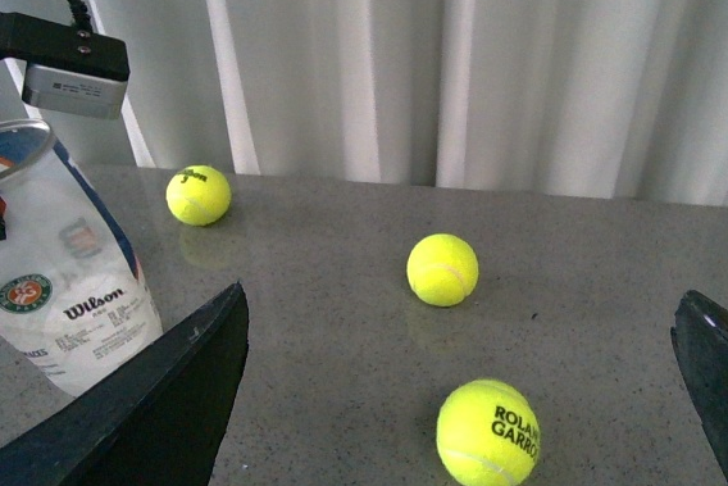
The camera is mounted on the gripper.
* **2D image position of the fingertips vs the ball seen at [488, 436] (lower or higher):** higher
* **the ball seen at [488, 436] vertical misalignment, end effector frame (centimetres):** 22.0 down
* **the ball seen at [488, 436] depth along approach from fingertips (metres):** 0.118
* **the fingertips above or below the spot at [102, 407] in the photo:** above
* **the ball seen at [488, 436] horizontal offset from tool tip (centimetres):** 4.0 right
